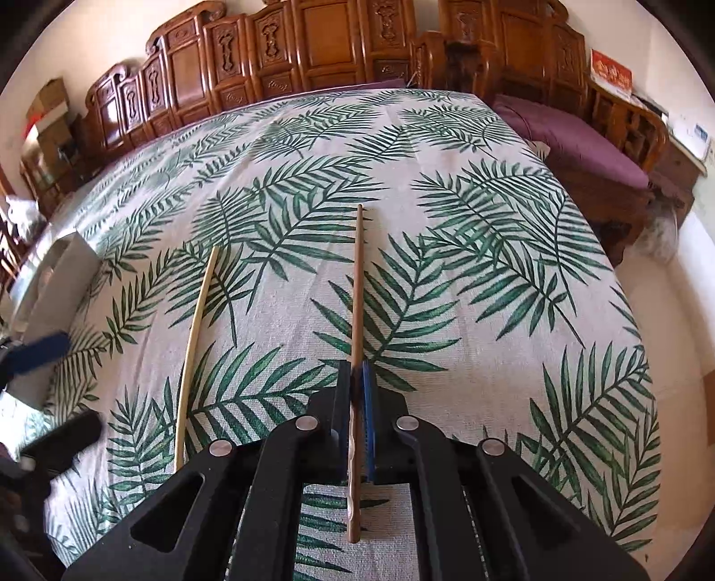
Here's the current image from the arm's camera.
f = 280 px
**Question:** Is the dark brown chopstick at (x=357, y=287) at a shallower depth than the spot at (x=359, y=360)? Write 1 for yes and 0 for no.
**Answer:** 0

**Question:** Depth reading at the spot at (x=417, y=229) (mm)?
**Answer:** 182 millimeters

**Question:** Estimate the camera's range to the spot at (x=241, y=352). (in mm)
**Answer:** 143 millimeters

